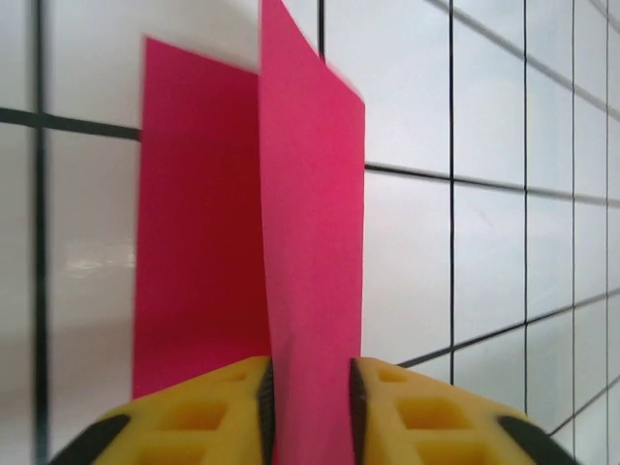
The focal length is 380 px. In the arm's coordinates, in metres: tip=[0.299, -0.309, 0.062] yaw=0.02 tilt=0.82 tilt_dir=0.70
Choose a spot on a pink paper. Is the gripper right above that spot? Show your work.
Pink paper: at (201, 304)
Going straight down, the gripper lands at: (215, 334)
Offset right in the image ≈ -0.006 m
Offset up in the image ≈ 0.011 m
Image right, in the arm's axes = (cos(yaw), sin(yaw)) = (cos(0.02), sin(0.02)) = (1.000, 0.020)
Image up, in the arm's axes = (-sin(yaw), cos(yaw)) = (-0.020, 1.000)
Move = offset right * image right + offset up * image up = -0.006 * (1.000, 0.020) + 0.011 * (-0.020, 1.000) = (-0.006, 0.011) m
Goal = tip + move = (0.299, -0.309) + (-0.006, 0.011) = (0.293, -0.298) m
Distance to move = sqrt((-0.006)^2 + 0.011^2) = 0.013 m
Lined up (within 0.02 m)? 0.013 < 0.02, so yes
